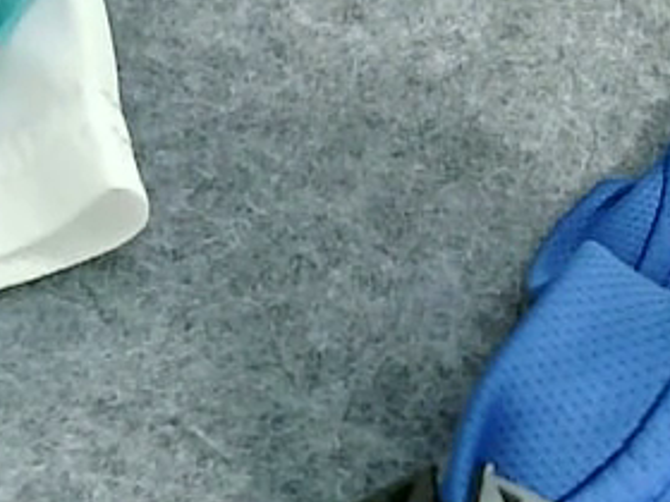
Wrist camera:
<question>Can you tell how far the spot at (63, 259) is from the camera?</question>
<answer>Estimated at 6.2 inches.</answer>
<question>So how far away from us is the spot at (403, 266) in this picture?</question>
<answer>Estimated at 6.6 inches.</answer>
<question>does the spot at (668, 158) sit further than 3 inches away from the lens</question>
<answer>yes</answer>
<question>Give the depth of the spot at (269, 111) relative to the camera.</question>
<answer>Estimated at 6.7 inches.</answer>
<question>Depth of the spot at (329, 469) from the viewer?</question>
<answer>It's about 6.4 inches away.</answer>
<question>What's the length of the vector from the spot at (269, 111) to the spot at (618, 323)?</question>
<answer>The distance is about 2.4 inches.</answer>
